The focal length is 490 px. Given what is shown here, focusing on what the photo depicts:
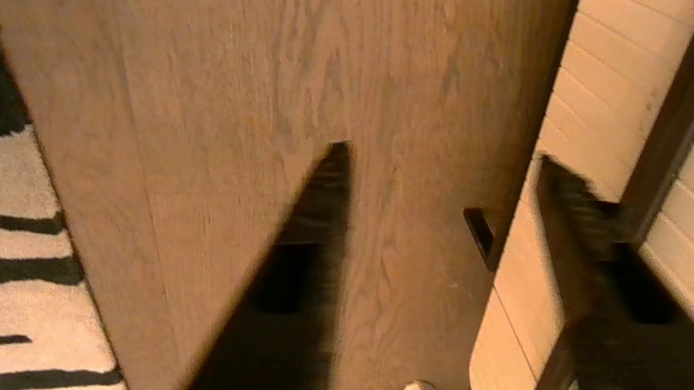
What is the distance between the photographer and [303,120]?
0.502 metres

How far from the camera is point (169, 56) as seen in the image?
17.90 inches

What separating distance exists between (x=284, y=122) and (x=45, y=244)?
0.284 meters

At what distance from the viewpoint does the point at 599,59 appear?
0.317 meters

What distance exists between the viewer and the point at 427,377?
0.768 meters

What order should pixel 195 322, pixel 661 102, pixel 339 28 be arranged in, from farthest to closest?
pixel 195 322 > pixel 339 28 > pixel 661 102

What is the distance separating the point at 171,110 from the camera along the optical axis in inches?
19.00

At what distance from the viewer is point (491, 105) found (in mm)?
512

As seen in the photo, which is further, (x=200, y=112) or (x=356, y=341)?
(x=356, y=341)

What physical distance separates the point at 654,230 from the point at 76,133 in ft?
1.603

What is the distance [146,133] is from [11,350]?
13.59 inches

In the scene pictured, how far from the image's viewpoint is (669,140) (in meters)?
0.237

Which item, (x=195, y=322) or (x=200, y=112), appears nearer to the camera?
(x=200, y=112)

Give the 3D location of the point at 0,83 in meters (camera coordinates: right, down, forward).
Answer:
(-0.294, -0.096, 0.449)

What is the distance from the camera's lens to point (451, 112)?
514 millimetres

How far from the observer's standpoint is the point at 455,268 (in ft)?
2.106

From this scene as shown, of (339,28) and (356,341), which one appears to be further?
(356,341)

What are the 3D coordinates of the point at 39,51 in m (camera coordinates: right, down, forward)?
(-0.258, -0.122, 0.441)

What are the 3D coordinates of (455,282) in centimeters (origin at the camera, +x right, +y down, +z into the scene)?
(15.0, 12.0, 65.7)

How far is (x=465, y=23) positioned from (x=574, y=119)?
167mm

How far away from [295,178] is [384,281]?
0.649 ft

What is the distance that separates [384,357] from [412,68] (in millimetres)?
445

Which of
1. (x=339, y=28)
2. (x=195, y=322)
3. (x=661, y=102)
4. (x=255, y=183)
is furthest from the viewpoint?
(x=195, y=322)
